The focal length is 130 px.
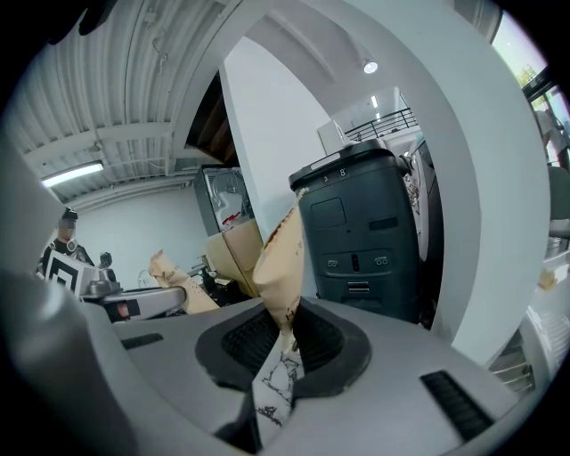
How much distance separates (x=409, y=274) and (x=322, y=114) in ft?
9.64

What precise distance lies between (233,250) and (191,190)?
318.8 cm

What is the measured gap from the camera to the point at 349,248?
57.3 centimetres

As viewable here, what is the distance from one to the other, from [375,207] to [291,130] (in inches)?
44.16

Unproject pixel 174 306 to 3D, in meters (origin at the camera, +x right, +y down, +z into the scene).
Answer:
(-0.141, 0.097, 0.123)

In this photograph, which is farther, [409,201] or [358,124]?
[358,124]

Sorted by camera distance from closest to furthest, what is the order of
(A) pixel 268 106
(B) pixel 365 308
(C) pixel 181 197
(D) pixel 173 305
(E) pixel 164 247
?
1. (D) pixel 173 305
2. (B) pixel 365 308
3. (A) pixel 268 106
4. (E) pixel 164 247
5. (C) pixel 181 197

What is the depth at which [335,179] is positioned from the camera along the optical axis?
1.764 feet

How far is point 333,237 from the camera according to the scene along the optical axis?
61.0cm

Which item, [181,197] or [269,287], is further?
[181,197]

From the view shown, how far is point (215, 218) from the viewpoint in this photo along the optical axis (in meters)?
1.38

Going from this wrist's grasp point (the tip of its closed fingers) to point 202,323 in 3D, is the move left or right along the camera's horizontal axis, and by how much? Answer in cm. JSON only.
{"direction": "left", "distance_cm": 3.6}

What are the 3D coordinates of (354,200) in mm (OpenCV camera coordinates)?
(274, -116, 516)

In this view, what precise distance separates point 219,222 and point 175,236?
2135mm

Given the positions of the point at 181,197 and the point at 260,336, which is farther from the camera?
the point at 181,197

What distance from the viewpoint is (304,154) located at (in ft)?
3.94

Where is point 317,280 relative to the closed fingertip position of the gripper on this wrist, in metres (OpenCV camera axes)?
(0.186, 0.259, 0.657)

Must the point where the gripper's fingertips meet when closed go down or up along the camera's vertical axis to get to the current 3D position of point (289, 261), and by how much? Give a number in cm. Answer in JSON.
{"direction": "up", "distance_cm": 3.4}

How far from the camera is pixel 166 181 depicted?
6.731 feet

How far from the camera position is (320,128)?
5.225 feet

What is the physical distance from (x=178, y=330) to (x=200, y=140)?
2.51 meters

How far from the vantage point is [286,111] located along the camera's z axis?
112.5cm

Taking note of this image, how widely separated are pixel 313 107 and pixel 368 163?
7.557 feet

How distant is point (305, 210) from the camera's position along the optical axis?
68.4cm

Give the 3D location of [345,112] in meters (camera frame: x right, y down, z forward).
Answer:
(2.175, -4.407, 3.908)

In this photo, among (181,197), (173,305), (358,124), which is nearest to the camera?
(173,305)

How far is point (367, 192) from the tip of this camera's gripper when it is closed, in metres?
0.53
